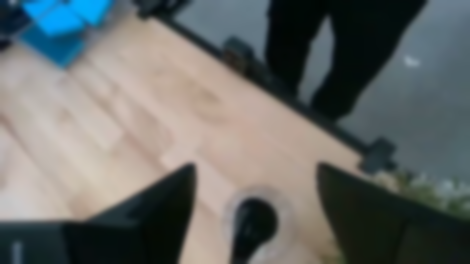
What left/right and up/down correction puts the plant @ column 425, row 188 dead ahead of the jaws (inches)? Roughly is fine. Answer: 9 to the right and 4 down
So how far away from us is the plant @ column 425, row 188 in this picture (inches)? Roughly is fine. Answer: 12
